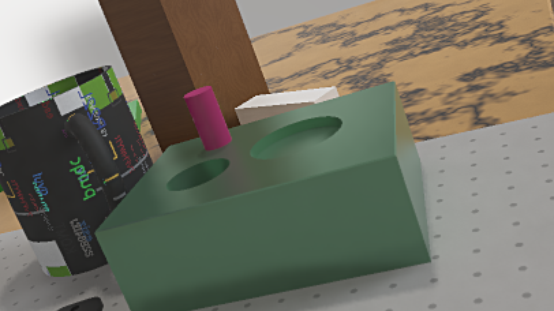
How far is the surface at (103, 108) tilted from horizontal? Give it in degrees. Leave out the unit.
90
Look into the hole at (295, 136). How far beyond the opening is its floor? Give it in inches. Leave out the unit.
0.2
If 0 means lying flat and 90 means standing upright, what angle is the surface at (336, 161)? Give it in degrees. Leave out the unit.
0
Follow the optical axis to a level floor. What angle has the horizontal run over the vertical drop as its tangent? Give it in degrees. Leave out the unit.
72
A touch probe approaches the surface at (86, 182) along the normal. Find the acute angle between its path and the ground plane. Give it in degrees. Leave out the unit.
0
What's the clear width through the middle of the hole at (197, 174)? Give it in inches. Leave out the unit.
1.1
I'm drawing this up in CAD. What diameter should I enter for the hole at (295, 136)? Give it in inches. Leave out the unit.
1.6
